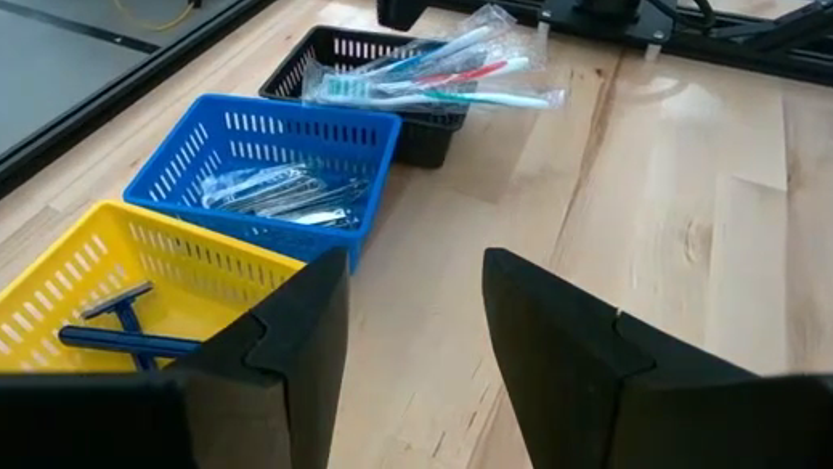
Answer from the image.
The black bin at (341, 48) lies ahead of the gripper tips, along the gripper axis, by 0.382 metres.
The left-right offset of the black bin at (341, 48) with respect to the end effector is 0.039 metres to the left.
Taken left-right from the claw, the yellow bin at (127, 246) is located 0.162 metres to the left.
Measured at the fingertips, my distance to the blue bin at (236, 132) is 0.316 metres.
The fingertips would draw even with the yellow bin at (127, 246) after a forward move of 0.192 metres.
